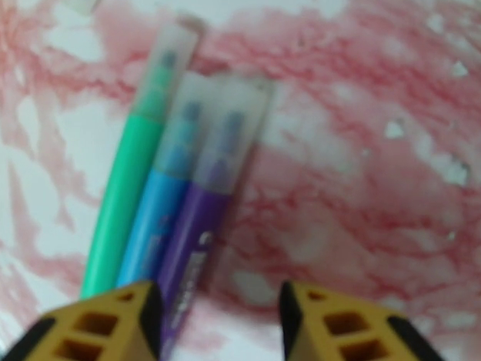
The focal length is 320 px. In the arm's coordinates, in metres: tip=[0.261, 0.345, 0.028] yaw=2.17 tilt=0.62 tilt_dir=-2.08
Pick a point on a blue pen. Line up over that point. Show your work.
Blue pen: at (155, 220)
Spot straight below the gripper: (247, 278)
Error right in the image: about -0.029 m
Error up in the image: about 0.023 m
Image right, in the arm's axes = (cos(yaw), sin(yaw)) = (cos(2.17), sin(2.17)) = (-0.564, 0.826)
Image up, in the arm's axes = (-sin(yaw), cos(yaw)) = (-0.826, -0.564)
Move = error right * image right + error up * image up = -0.029 * (-0.564, 0.826) + 0.023 * (-0.826, -0.564) = (-0.003, -0.037) m
Goal = tip + move = (0.261, 0.345) + (-0.003, -0.037) = (0.258, 0.308) m
Length of the move = sqrt((-0.003)^2 + (-0.037)^2) = 0.037 m
Lined up already (within 0.02 m)? 0.037 >= 0.02, so no
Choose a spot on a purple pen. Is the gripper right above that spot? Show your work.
Purple pen: at (198, 235)
Spot straight below the gripper: (247, 278)
Error right in the image: about -0.013 m
Error up in the image: about 0.018 m
Image right, in the arm's axes = (cos(yaw), sin(yaw)) = (cos(2.17), sin(2.17)) = (-0.564, 0.826)
Image up, in the arm's axes = (-sin(yaw), cos(yaw)) = (-0.826, -0.564)
Move = error right * image right + error up * image up = -0.013 * (-0.564, 0.826) + 0.018 * (-0.826, -0.564) = (-0.008, -0.021) m
Goal = tip + move = (0.261, 0.345) + (-0.008, -0.021) = (0.253, 0.324) m
Length of the move = sqrt((-0.008)^2 + (-0.021)^2) = 0.022 m
Lined up (within 0.02 m)? 0.022 >= 0.02, so no
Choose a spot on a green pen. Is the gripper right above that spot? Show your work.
Green pen: at (121, 182)
Spot straight below the gripper: (247, 278)
Error right in the image: about -0.043 m
Error up in the image: about 0.036 m
Image right, in the arm's axes = (cos(yaw), sin(yaw)) = (cos(2.17), sin(2.17)) = (-0.564, 0.826)
Image up, in the arm's axes = (-sin(yaw), cos(yaw)) = (-0.826, -0.564)
Move = error right * image right + error up * image up = -0.043 * (-0.564, 0.826) + 0.036 * (-0.826, -0.564) = (-0.005, -0.056) m
Goal = tip + move = (0.261, 0.345) + (-0.005, -0.056) = (0.256, 0.289) m
Length of the move = sqrt((-0.005)^2 + (-0.056)^2) = 0.056 m
Lined up (within 0.02 m)? 0.056 >= 0.02, so no
